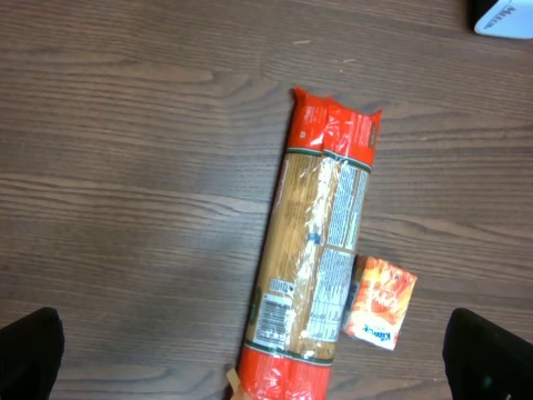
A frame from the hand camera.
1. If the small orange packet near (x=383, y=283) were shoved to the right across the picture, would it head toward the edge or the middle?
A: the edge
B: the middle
A: the edge
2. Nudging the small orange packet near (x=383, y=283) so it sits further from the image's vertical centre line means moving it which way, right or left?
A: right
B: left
A: right
